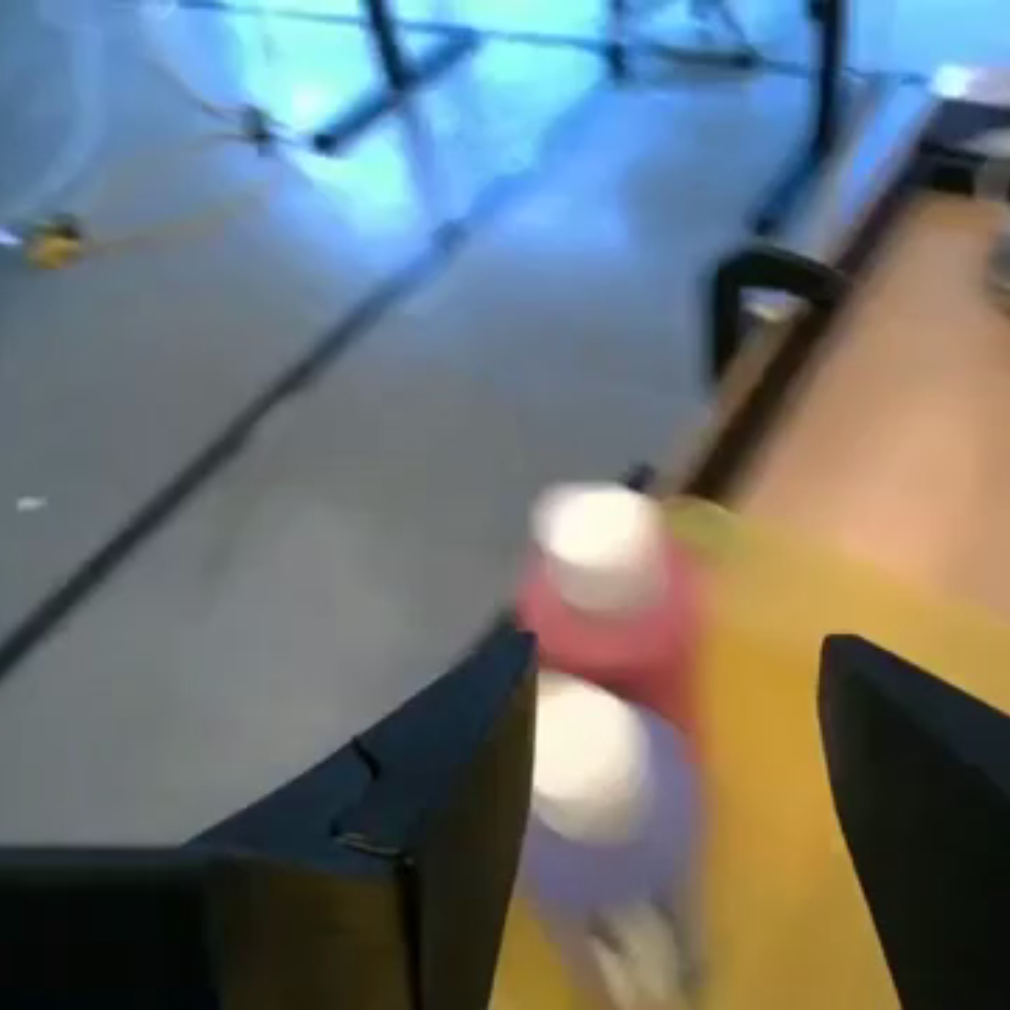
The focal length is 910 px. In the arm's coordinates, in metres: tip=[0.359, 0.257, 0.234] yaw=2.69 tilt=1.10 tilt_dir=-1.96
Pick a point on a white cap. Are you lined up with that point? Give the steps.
White cap: pixel (593, 747)
Where the gripper would land if lowered vertically: below the image
Gap right in the image ≈ -0.019 m
Gap up in the image ≈ 0.030 m
Image right, in the arm's axes = (cos(yaw), sin(yaw)) = (cos(2.69), sin(2.69)) = (-0.900, 0.436)
Image up, in the arm's axes = (-sin(yaw), cos(yaw)) = (-0.436, -0.900)
Move = gap right × image right + gap up × image up = -0.019 × (-0.900, 0.436) + 0.030 × (-0.436, -0.900) = (0.004, -0.035) m
Target = tip + move = (0.359, 0.257) + (0.004, -0.035) = (0.363, 0.222) m
Length of the move = √(0.004² + (-0.035)²) = 0.035 m
Lined up (within 0.02 m)? 0.035 ≥ 0.02, so no
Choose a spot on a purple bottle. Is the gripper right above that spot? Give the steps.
Purple bottle: pixel (618, 795)
Where the gripper would land if lowered vertically: below the image
Gap right in the image ≈ -0.014 m
Gap up in the image ≈ 0.023 m
Image right, in the arm's axes = (cos(yaw), sin(yaw)) = (cos(2.69), sin(2.69)) = (-0.900, 0.436)
Image up, in the arm's axes = (-sin(yaw), cos(yaw)) = (-0.436, -0.900)
Move = gap right × image right + gap up × image up = -0.014 × (-0.900, 0.436) + 0.023 × (-0.436, -0.900) = (0.003, -0.027) m
Target = tip + move = (0.359, 0.257) + (0.003, -0.027) = (0.362, 0.230) m
Length of the move = √(0.003² + (-0.027)²) = 0.027 m
Lined up (within 0.02 m)? 0.027 ≥ 0.02, so no
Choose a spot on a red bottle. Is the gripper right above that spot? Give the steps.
Red bottle: pixel (604, 604)
Where the gripper would land if lowered vertically: below the image
Gap right in the image ≈ -0.018 m
Gap up in the image ≈ 0.074 m
Image right, in the arm's axes = (cos(yaw), sin(yaw)) = (cos(2.69), sin(2.69)) = (-0.900, 0.436)
Image up, in the arm's axes = (-sin(yaw), cos(yaw)) = (-0.436, -0.900)
Move = gap right × image right + gap up × image up = -0.018 × (-0.900, 0.436) + 0.074 × (-0.436, -0.900) = (-0.016, -0.074) m
Target = tip + move = (0.359, 0.257) + (-0.016, -0.074) = (0.343, 0.183) m
Length of the move = √((-0.016)² + (-0.074)²) = 0.076 m
Lined up (within 0.02 m)? 0.076 ≥ 0.02, so no
